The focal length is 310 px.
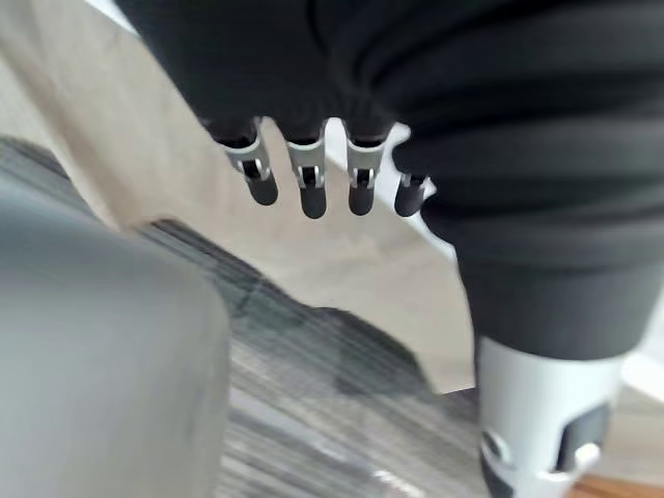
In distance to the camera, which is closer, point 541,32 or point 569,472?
point 541,32

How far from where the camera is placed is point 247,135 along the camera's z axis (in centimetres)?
11.0

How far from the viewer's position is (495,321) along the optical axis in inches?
2.50

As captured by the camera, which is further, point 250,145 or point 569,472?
point 250,145

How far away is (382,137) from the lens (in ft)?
0.36

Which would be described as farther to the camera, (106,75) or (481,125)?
(106,75)

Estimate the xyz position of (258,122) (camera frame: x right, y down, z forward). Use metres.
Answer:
(-0.028, -0.047, 0.108)

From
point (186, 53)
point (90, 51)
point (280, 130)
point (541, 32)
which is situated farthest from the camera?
point (90, 51)

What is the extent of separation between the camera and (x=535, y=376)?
61 millimetres

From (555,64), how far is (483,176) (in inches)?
0.64

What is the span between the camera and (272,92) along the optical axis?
7.4 cm

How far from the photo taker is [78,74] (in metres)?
0.17

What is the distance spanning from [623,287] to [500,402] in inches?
1.38

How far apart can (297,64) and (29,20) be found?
17.4 cm

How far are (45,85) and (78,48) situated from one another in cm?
4.3

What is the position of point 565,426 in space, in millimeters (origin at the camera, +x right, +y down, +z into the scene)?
(47, 35, 66)

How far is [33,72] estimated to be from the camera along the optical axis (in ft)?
0.54

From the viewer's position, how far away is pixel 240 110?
0.269 ft

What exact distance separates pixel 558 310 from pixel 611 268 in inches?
0.42

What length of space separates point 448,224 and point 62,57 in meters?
0.21

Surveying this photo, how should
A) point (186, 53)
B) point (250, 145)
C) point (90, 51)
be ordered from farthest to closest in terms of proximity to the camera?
point (90, 51), point (250, 145), point (186, 53)

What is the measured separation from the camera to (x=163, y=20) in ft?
0.18

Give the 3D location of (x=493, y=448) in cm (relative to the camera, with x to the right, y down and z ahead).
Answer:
(3.7, 4.5, 7.5)
